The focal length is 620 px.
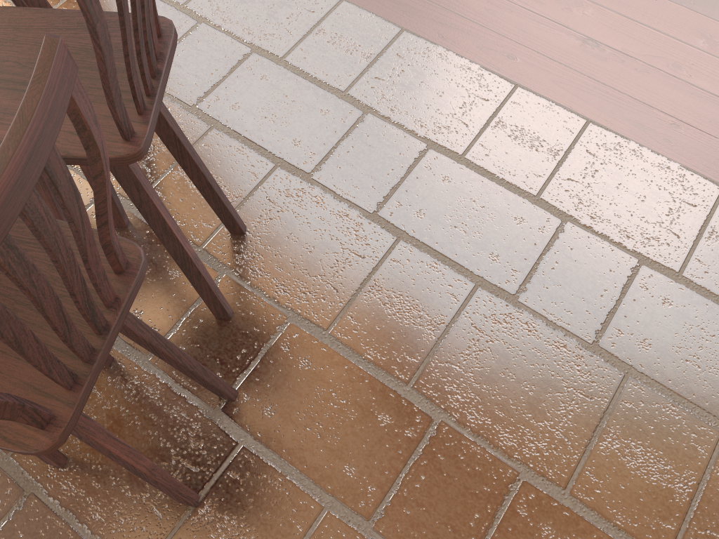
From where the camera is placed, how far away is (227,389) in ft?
5.77

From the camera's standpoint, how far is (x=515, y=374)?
1870 millimetres

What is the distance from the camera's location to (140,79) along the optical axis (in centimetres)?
126

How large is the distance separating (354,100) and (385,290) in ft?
2.60

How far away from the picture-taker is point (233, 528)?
1.68 m

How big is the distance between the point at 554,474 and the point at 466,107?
133 centimetres

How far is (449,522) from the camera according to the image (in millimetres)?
1684

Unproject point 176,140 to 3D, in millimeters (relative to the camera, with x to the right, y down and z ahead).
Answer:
(-465, -329, 1584)

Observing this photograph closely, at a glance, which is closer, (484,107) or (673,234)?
(673,234)

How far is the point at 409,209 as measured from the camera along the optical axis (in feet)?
6.99

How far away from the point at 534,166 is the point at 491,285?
506mm

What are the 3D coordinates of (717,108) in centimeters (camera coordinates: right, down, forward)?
(134, -60, 233)

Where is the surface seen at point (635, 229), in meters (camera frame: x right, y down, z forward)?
(0.93, -0.14, 2.10)

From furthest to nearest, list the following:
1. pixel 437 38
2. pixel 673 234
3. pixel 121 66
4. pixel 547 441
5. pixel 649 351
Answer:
pixel 437 38, pixel 673 234, pixel 649 351, pixel 547 441, pixel 121 66

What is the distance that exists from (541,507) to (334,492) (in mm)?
568

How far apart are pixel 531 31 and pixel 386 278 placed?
4.13 feet

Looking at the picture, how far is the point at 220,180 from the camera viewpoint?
2.18 m

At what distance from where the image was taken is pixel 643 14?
2.55 m

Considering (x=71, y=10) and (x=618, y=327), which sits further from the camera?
(x=618, y=327)

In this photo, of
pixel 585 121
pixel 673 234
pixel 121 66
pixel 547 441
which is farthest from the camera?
pixel 585 121

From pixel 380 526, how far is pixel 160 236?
96cm

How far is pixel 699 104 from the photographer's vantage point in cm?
234

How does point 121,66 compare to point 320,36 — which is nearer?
point 121,66
